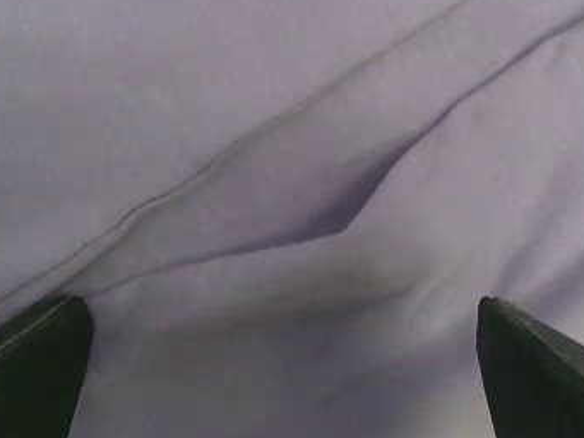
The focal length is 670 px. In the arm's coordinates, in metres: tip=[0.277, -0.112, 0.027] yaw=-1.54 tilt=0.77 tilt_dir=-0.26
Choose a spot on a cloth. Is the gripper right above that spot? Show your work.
Cloth: pixel (281, 74)
Spot straight below the gripper: (275, 304)
Offset right in the picture ≈ 0.004 m
Offset up in the picture ≈ 0.053 m
Picture right, in the arm's axes = (cos(yaw), sin(yaw)) = (cos(-1.54), sin(-1.54)) = (0.031, -1.000)
Picture up, in the arm's axes = (-sin(yaw), cos(yaw)) = (1.000, 0.031)
Move = offset right × picture right + offset up × picture up = 0.004 × (0.031, -1.000) + 0.053 × (1.000, 0.031) = (0.053, -0.002) m
Target = tip + move = (0.277, -0.112) + (0.053, -0.002) = (0.330, -0.114) m
Length of the move = √(0.053² + (-0.002)²) = 0.053 m
Lined up (within 0.02 m)? 0.053 ≥ 0.02, so no
